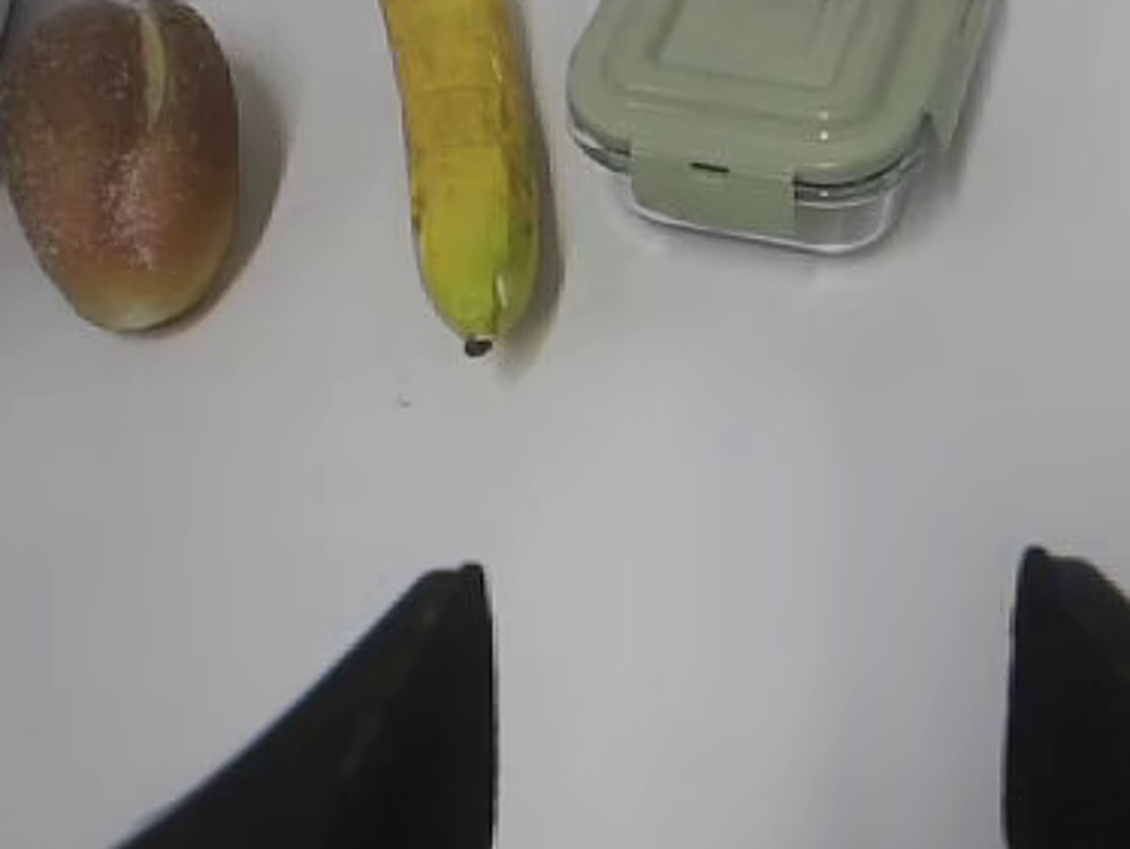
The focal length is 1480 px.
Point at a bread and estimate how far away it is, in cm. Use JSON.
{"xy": [113, 98], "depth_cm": 42.0}
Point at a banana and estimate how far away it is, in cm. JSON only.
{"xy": [448, 28], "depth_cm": 46.2}
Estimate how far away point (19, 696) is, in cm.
37.8
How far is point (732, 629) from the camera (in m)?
0.374
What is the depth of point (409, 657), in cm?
10.0
